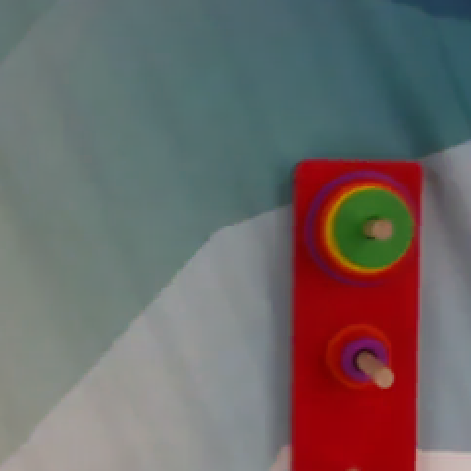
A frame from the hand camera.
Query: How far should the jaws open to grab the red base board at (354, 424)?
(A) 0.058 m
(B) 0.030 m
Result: A
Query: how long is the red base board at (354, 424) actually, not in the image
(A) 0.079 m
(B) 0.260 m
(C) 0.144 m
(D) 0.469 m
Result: C
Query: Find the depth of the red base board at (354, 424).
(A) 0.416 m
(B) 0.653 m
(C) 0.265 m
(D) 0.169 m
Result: A
